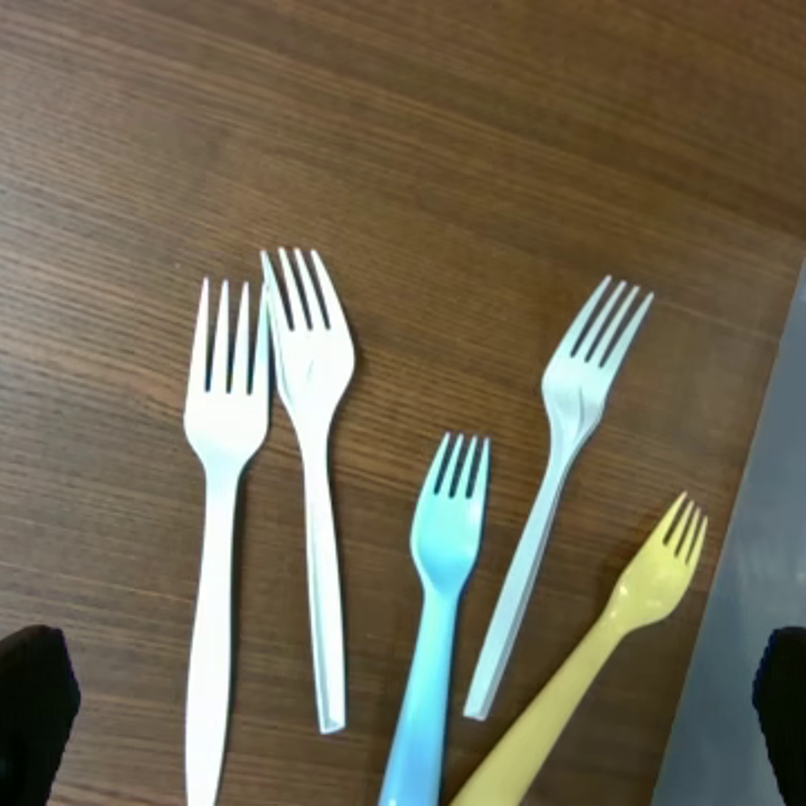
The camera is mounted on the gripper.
1. Which way must the light blue fork at 453,493 move to reach the white fork at 314,336, left or right?
left
2. right or left: gripper position relative to the pale yellow fork at 657,574 in the photo?
left
3. For moving the pale yellow fork at 657,574 to the white fork at 314,336, state the direction in the image: up or down.
up
4. When the white fork at 314,336 is moved to the light blue fork at 453,493, is the motion up or down in the image?
down
